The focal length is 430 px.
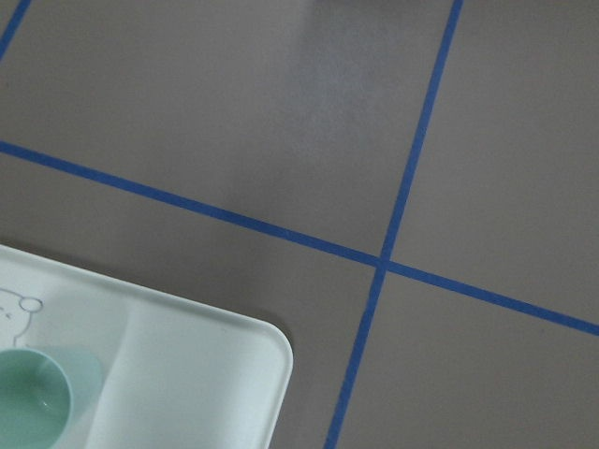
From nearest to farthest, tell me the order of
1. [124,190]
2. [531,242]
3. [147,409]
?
1. [147,409]
2. [124,190]
3. [531,242]

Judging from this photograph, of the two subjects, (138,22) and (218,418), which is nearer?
(218,418)

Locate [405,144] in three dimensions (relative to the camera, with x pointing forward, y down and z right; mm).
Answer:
(423, -77, 104)

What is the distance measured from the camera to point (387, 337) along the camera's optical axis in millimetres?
391

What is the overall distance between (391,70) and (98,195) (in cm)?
30.6

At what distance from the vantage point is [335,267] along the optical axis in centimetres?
39.7

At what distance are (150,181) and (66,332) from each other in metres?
0.148

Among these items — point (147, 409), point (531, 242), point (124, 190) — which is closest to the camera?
point (147, 409)

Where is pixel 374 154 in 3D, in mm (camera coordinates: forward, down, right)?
(418, -66, 73)

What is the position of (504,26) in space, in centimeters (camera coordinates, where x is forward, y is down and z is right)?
(45.5, -20.8, 21.7)

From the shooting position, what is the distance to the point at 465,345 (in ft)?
1.297

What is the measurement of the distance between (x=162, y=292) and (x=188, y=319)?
34 mm

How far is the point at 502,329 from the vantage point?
401 millimetres

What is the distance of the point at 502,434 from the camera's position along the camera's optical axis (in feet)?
1.263

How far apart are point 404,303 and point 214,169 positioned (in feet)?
0.705

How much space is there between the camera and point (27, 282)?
0.368 metres

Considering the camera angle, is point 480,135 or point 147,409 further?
point 480,135

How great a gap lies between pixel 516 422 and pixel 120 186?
1.365 feet

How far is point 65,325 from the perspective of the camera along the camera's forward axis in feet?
1.200

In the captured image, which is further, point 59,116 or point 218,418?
point 59,116

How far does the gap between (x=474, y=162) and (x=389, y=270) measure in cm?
13.9

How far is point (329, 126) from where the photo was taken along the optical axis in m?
0.419

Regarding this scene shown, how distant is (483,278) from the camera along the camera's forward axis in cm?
40.8
